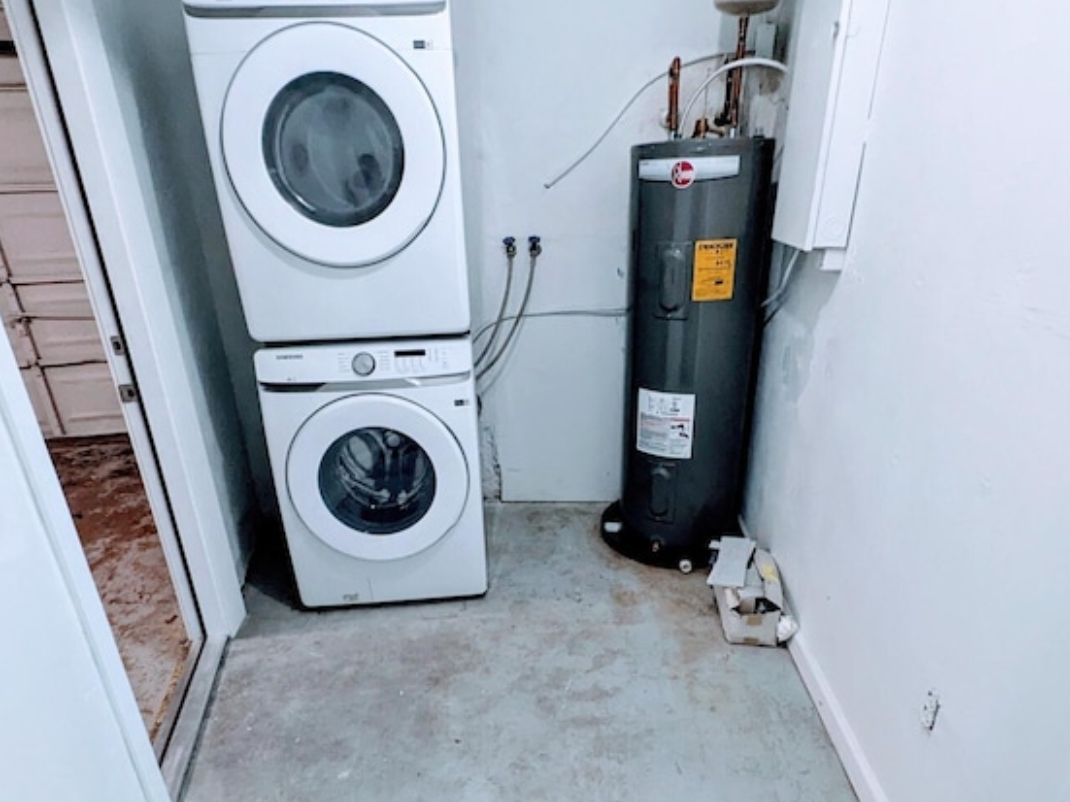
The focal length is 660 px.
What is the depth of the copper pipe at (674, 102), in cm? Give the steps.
Opposite edges: (674, 57), (672, 138)
Actual span ≈ 25.5 cm
Apparent span = √((674 − 672)² + (138 − 57)²) = 81 px
Distance = focal length × actual span ÷ apparent span = 660 × 25.5 ÷ 81 = 207.8 cm
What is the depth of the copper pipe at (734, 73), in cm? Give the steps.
Opposite edges: (738, 16), (726, 133)
Actual span ≈ 37.2 cm
Apparent span = √((738 − 726)² + (133 − 16)²) = 118 px
Distance = focal length × actual span ÷ apparent span = 660 × 37.2 ÷ 118 = 208.1 cm
